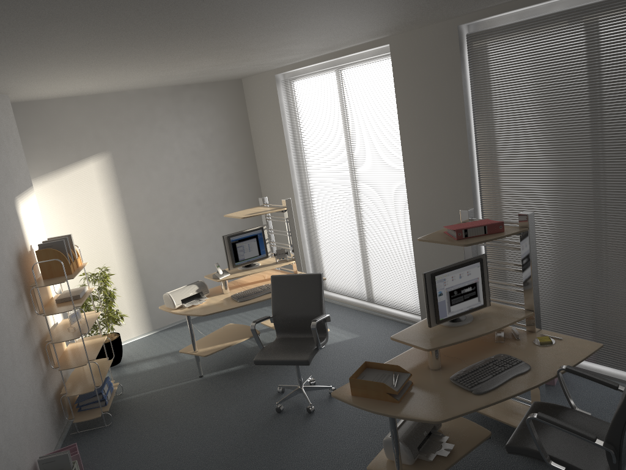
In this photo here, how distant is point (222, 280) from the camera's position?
5.58m

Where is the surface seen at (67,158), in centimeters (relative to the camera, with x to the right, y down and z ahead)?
(-278, -87, 614)

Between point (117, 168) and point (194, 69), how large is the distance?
1.86 meters

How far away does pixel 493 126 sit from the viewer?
4605 mm

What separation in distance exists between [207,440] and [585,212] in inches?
137

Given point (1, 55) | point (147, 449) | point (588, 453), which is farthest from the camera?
point (147, 449)

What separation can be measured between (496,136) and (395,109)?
1184 mm

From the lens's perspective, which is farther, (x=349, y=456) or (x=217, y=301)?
(x=217, y=301)

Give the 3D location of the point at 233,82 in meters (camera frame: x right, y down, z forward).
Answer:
(-1.08, -2.05, 7.32)

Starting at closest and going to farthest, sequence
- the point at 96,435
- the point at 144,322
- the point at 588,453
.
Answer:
the point at 588,453, the point at 96,435, the point at 144,322

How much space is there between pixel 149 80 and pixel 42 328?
2.69 meters

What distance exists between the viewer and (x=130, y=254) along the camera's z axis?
263 inches

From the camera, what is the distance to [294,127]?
697cm

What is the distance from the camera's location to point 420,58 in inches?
194

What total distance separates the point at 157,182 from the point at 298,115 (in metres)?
1.97

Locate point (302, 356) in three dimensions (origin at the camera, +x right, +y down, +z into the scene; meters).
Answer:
(-0.08, 0.97, 4.34)

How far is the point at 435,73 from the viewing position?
4.85 meters

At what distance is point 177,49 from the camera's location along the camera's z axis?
3.89 metres

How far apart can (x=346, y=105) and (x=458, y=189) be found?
5.61 ft

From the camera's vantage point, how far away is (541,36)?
409cm

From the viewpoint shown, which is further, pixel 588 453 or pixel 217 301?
pixel 217 301

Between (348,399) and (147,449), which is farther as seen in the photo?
(147,449)

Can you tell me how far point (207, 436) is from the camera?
4.42m
